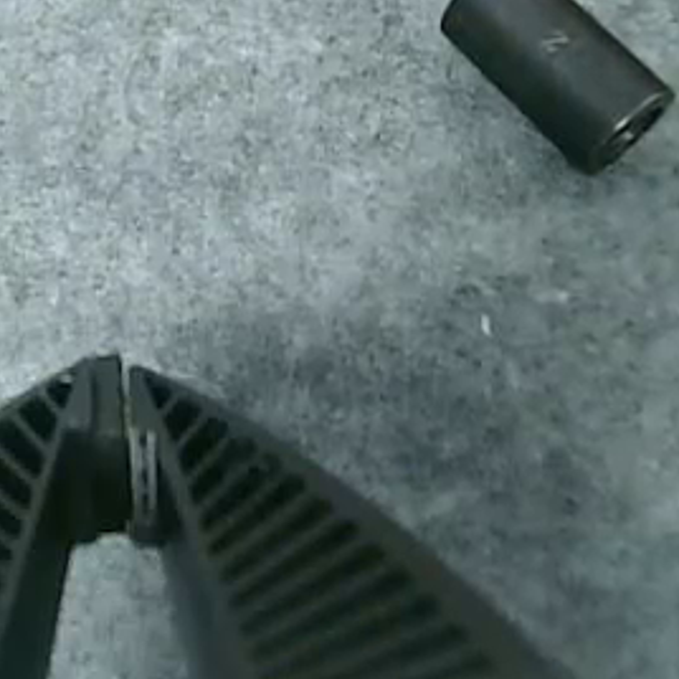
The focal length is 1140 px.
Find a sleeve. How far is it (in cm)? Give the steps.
Location: (558, 57)
Edge pixels: (511, 103), (595, 19)
Size in the image = sqrt((595 - 511)^2 + (103 - 19)^2) = 119 px
Actual size: about 1.8 cm
Depth = focal length * actual size / size in the image = 1140 * 1.8 / 119 = 17.2 cm
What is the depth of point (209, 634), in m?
0.093
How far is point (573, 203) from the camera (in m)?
0.181
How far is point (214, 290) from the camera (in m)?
0.179
